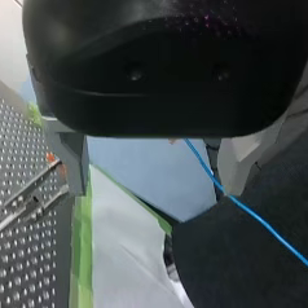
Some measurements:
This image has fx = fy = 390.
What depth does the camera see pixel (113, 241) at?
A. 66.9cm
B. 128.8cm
A
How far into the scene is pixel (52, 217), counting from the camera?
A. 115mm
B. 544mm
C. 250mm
B
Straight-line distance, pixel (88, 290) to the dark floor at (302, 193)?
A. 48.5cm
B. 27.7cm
A
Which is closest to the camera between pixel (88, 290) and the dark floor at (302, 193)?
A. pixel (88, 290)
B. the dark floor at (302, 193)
A
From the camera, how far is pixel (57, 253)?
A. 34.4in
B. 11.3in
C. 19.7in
C
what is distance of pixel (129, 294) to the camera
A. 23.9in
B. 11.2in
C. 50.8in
A
